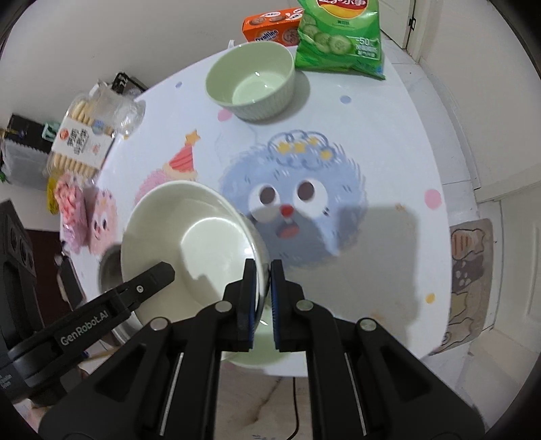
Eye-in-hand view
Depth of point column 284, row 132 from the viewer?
Approximately 248 millimeters.
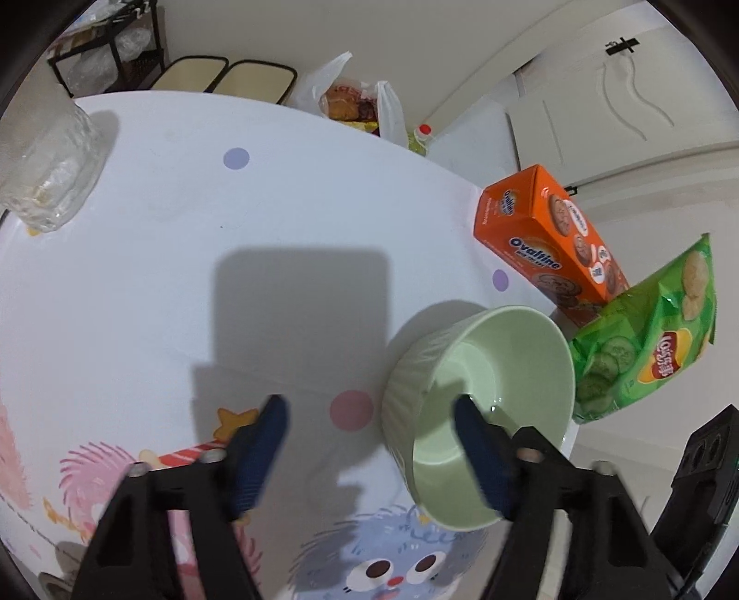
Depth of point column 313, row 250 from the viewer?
Approximately 146 millimeters.
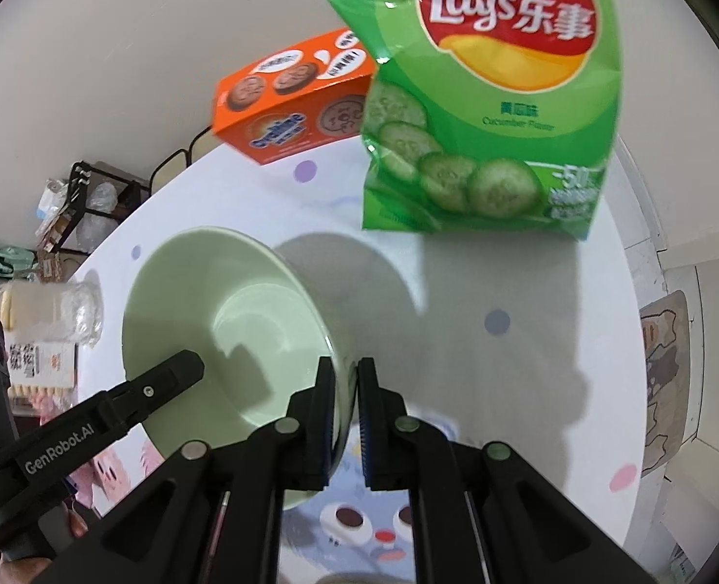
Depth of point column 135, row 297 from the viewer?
Approximately 110 millimeters.
